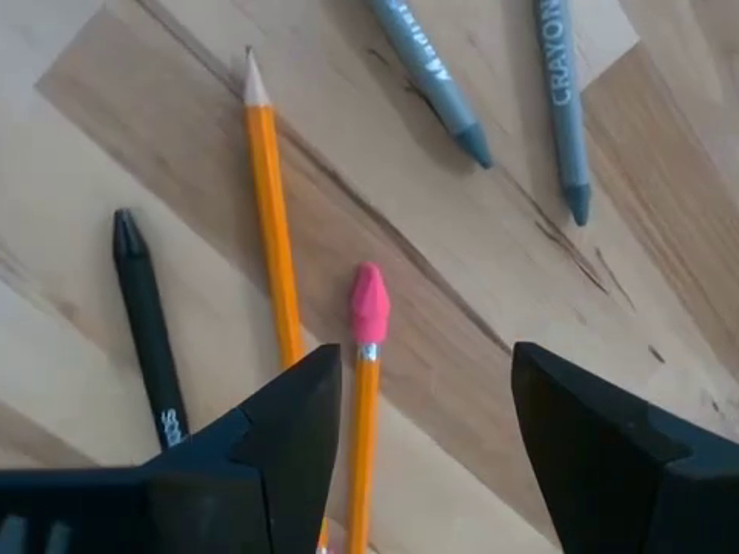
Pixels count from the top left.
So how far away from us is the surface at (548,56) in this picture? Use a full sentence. The depth of the surface at (548,56) is 13.7 cm.
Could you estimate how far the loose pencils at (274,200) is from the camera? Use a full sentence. The depth of the loose pencils at (274,200) is 14.2 cm.
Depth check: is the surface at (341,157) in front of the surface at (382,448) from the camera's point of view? Yep
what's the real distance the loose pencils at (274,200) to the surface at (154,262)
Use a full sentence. In the real scene, the loose pencils at (274,200) and the surface at (154,262) are separated by 4.2 cm, point to point.
